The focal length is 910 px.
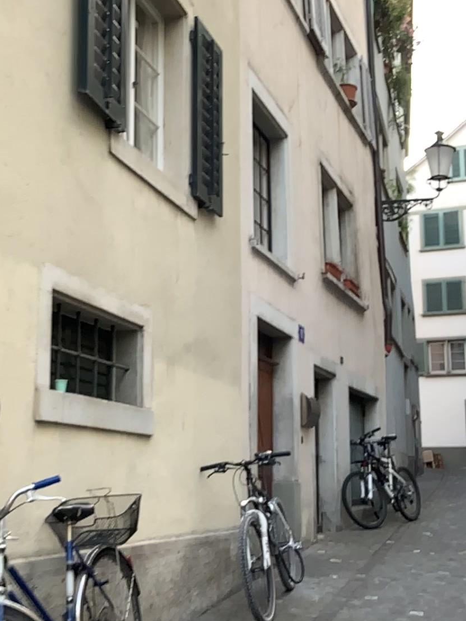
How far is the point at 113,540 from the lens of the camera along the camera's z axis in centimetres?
435

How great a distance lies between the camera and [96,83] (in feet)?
15.8

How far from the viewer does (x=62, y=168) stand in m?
4.48

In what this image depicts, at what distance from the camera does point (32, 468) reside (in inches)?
158

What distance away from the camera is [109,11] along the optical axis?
16.1 feet

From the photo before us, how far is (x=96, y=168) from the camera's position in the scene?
486 cm

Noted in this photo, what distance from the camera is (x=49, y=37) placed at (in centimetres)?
441

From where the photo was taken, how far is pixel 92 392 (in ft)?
15.6
